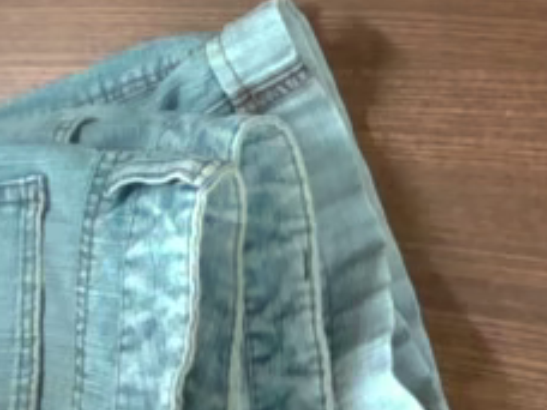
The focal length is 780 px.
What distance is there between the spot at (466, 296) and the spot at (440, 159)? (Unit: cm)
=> Roughly 5.4 cm in a straight line.
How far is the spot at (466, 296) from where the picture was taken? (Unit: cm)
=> Estimated at 30.2 cm.
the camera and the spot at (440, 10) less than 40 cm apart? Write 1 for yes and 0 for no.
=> 1
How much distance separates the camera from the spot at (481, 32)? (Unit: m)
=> 0.310 m from the camera.
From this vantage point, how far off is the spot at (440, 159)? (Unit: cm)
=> About 31.1 cm.
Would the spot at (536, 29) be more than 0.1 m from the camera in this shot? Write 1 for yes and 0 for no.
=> 1
